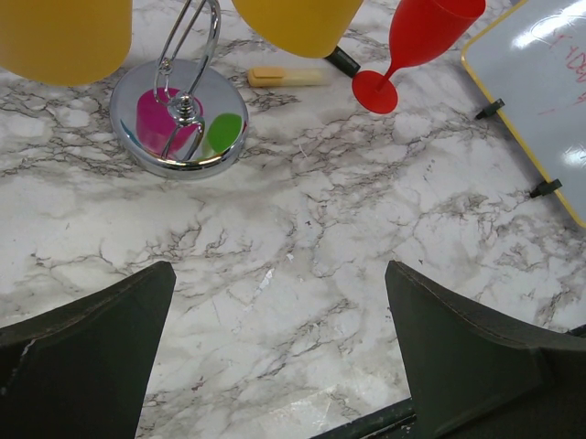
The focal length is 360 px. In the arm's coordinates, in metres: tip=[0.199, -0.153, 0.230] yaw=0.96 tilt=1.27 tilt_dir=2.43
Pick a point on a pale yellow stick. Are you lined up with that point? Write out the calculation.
Pale yellow stick: pixel (288, 78)
Spot straight below the gripper: (214, 324)
Offset right in the image ≈ 0.064 m
Offset up in the image ≈ 0.306 m
Image right, in the arm's axes = (cos(yaw), sin(yaw)) = (cos(0.96), sin(0.96)) = (0.574, 0.819)
Image up, in the arm's axes = (-sin(yaw), cos(yaw)) = (-0.819, 0.574)
Move = offset right · image right + offset up · image up = 0.064 · (0.574, 0.819) + 0.306 · (-0.819, 0.574) = (-0.214, 0.228) m
Target = tip + move = (0.199, -0.153) + (-0.214, 0.228) = (-0.015, 0.075) m
Distance to move = √((-0.214)² + 0.228²) = 0.313 m
Lined up (within 0.02 m)? 0.313 ≥ 0.02, so no
